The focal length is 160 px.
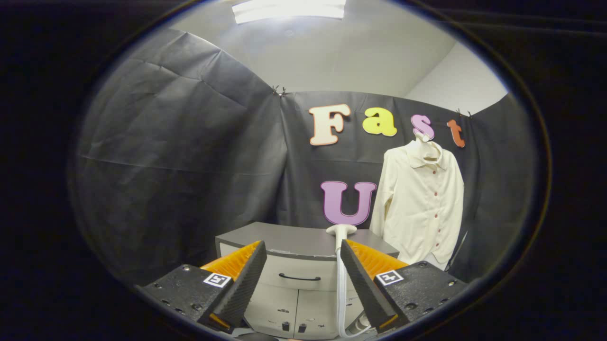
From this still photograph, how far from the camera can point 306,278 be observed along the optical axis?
32.5 cm

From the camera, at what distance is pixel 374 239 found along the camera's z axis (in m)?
0.46

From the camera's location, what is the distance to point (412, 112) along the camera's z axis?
0.88 metres

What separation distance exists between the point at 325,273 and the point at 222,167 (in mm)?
562

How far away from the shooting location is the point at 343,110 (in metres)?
0.92

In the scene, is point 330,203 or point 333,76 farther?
point 333,76

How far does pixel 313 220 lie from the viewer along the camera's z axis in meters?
0.89

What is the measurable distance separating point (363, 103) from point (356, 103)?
5.3cm

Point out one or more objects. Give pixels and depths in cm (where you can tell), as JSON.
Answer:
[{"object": "bench", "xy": [294, 238], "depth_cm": 46.8}, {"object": "white hose", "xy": [342, 299]}, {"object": "cream long-sleeved shirt", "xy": [419, 203], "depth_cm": 45.8}, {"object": "dark curved handle", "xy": [299, 278], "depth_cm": 32.4}, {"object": "garment steamer", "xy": [341, 232], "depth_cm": 45.2}, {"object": "bright ceiling light", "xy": [289, 10]}]

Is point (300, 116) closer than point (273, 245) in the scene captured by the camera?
No

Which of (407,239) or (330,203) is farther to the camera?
(330,203)

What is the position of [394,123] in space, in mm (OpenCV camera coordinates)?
(594, -417, 881)

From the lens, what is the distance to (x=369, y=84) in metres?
2.06

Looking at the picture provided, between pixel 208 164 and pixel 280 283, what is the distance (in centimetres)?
51.3

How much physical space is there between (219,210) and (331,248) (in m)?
0.45

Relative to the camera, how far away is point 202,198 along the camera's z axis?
465mm

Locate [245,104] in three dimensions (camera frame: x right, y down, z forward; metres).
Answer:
(-0.303, -0.405, 0.645)

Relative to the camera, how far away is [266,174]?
75.2cm
